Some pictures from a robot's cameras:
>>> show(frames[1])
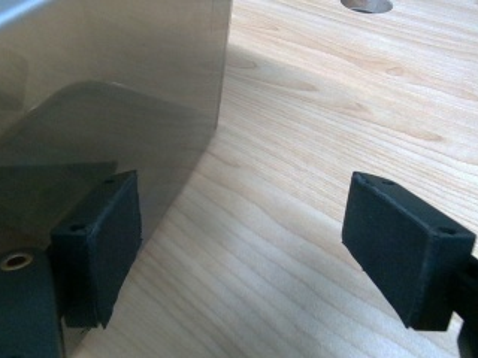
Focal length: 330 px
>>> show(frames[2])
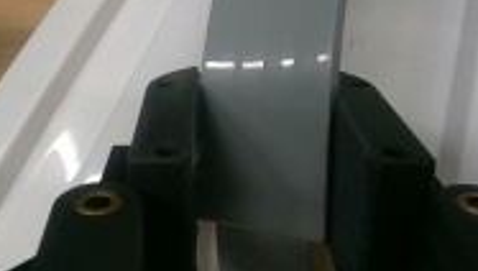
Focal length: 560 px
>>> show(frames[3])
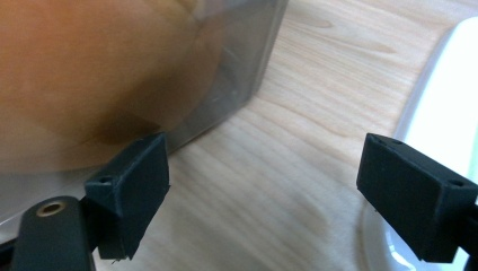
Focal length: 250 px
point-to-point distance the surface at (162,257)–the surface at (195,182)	3.6 cm
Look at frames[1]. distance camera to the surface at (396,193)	9.0 cm
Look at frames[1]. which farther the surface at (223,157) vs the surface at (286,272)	The surface at (223,157)
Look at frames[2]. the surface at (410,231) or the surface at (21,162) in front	The surface at (410,231)
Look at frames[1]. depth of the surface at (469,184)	18.7 cm
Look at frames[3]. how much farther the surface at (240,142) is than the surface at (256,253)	2.9 cm
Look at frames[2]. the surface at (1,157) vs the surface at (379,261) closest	The surface at (379,261)
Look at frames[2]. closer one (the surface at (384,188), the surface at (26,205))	The surface at (384,188)
